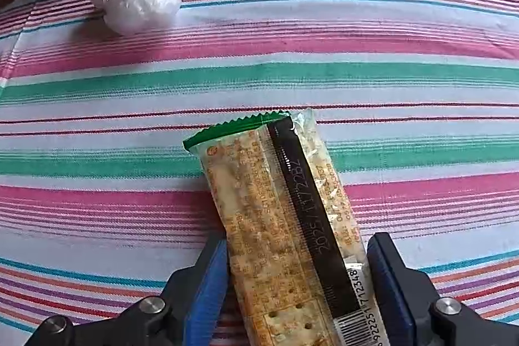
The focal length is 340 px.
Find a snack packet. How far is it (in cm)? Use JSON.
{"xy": [298, 263], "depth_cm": 10.6}
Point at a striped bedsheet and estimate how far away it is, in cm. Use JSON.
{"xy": [514, 113], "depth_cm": 15.9}
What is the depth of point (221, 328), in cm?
11.6
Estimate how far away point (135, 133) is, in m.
0.148
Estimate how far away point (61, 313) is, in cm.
11.2
